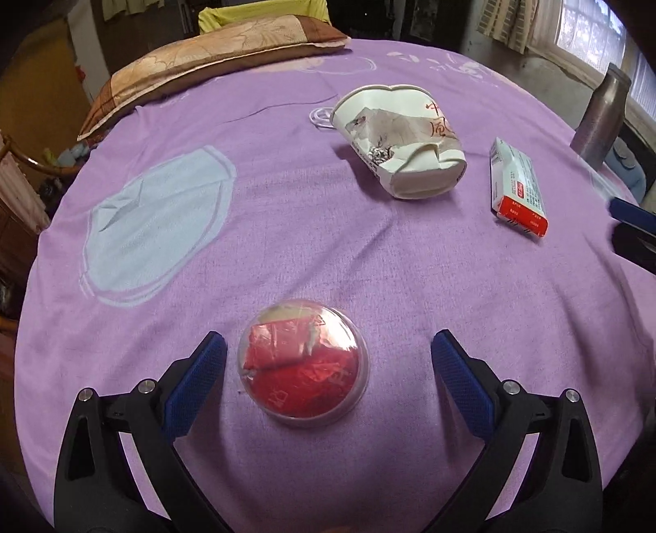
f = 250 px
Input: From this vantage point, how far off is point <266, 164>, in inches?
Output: 7.2 in
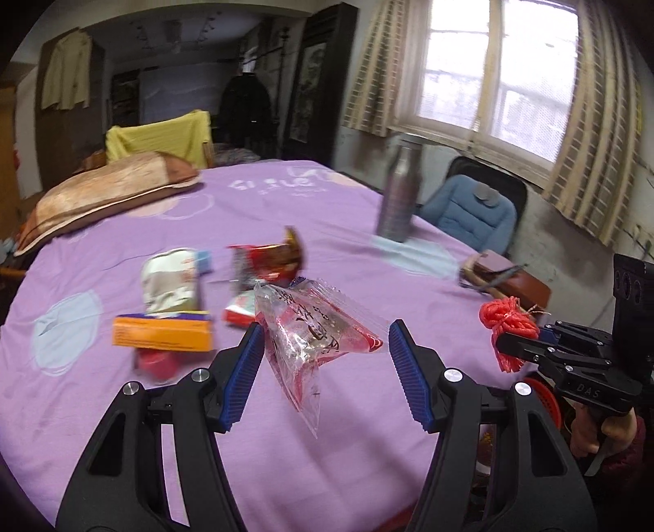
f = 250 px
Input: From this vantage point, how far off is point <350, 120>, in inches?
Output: 54.5 in
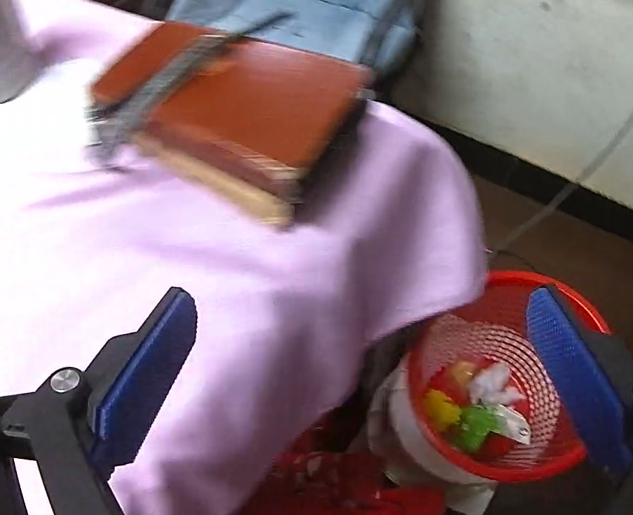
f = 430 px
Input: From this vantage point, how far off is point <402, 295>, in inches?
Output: 10.1 in
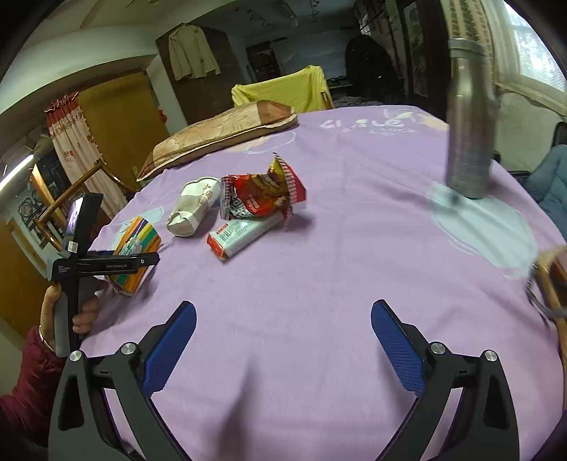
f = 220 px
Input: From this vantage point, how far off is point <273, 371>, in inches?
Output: 5.5 in
